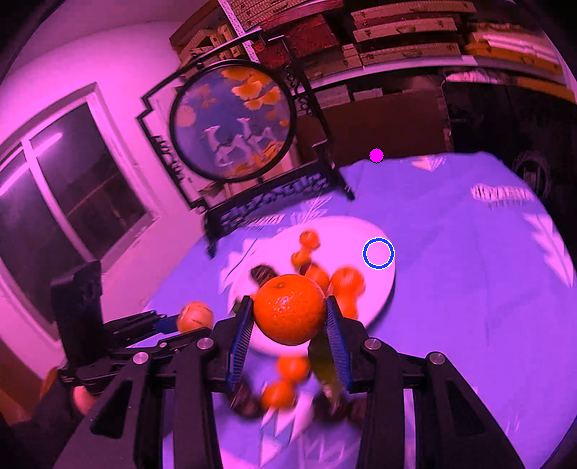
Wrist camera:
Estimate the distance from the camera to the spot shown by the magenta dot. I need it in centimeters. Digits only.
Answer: 107.3
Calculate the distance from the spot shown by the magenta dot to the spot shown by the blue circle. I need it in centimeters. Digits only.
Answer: 97.6
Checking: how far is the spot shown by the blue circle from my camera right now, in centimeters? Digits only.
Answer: 30.5
